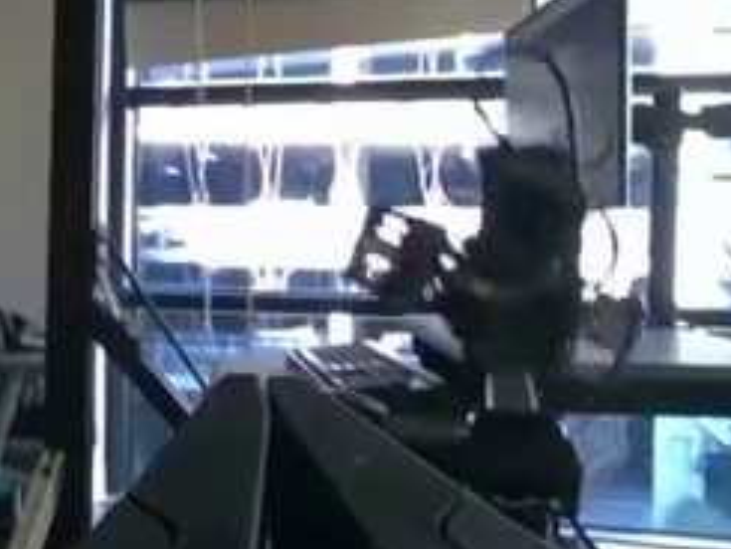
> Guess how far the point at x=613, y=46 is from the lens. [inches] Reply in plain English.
The distance from the camera to the point at x=613, y=46 is 51.0 in.
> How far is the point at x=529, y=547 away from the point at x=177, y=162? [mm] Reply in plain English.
The point at x=529, y=547 and the point at x=177, y=162 are 3991 mm apart.
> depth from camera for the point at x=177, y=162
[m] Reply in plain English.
The point at x=177, y=162 lies at roughly 3.951 m from the camera.
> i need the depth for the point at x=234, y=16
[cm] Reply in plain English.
Measured from the camera, the point at x=234, y=16 is 404.0 cm away.
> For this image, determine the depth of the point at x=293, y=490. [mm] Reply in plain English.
Measured from the camera, the point at x=293, y=490 is 88 mm away.
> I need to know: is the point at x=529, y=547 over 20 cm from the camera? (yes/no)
No
